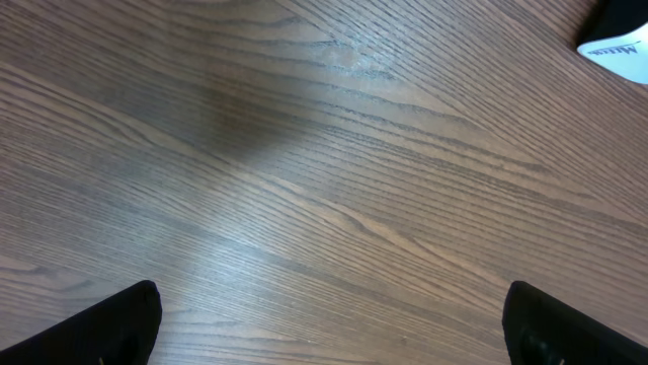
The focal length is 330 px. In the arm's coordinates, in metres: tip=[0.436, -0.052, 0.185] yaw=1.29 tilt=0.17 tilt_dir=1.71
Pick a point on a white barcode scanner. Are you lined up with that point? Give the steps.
White barcode scanner: at (613, 42)
Spot straight below the gripper: (288, 137)
Error right in the picture ≈ 0.233 m
Error up in the picture ≈ 0.076 m
Picture right, in the arm's axes = (cos(yaw), sin(yaw)) = (cos(1.29), sin(1.29)) = (0.277, 0.961)
Picture up, in the arm's axes = (-sin(yaw), cos(yaw)) = (-0.961, 0.277)
Move = error right * picture right + error up * picture up = 0.233 * (0.277, 0.961) + 0.076 * (-0.961, 0.277) = (-0.008, 0.245) m
Goal = tip + move = (0.436, -0.052) + (-0.008, 0.245) = (0.428, 0.193) m
Length of the move = sqrt((-0.008)^2 + 0.245^2) = 0.245 m
Lined up (within 0.02 m)? 0.245 >= 0.02, so no
